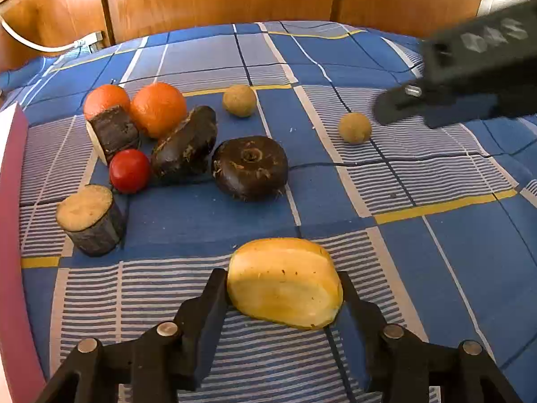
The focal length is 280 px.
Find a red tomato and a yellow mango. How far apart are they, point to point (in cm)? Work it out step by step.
Red tomato: at (129, 170), depth ≈ 14.0 cm
Yellow mango: at (285, 282), depth ≈ 9.9 cm
Gap across the image ≈ 10.0 cm
Depth gap = 14.0 - 9.9 = 4.1 cm
Straight-line distance = √(gap across the image² + depth gap²) = √(10.0² + 4.1²) = 10.8 cm
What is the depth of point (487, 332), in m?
0.11
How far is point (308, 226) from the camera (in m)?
0.15
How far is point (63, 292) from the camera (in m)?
0.11
